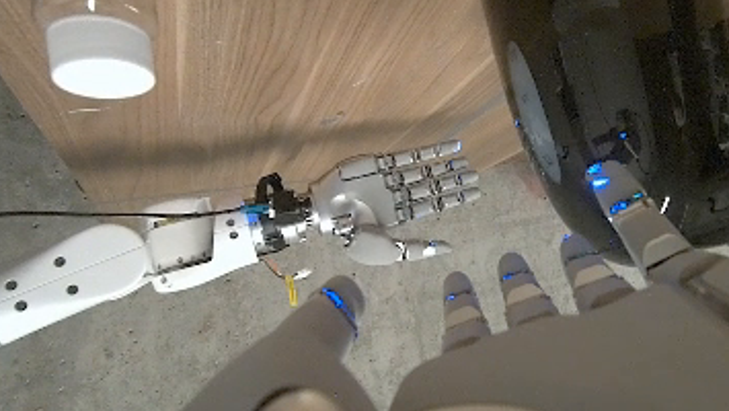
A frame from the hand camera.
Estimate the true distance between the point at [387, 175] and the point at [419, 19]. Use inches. I get 8.9 in.
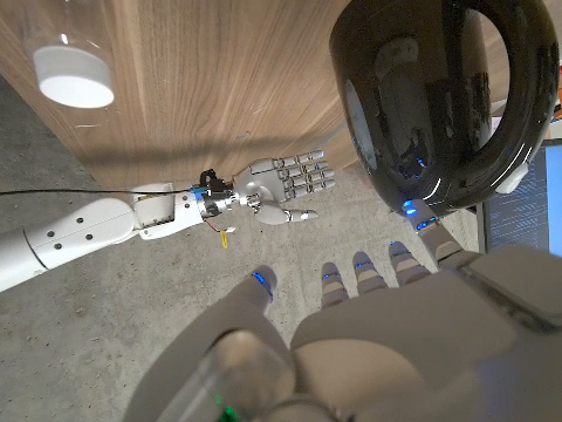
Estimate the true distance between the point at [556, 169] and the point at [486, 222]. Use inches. I get 14.2 in.
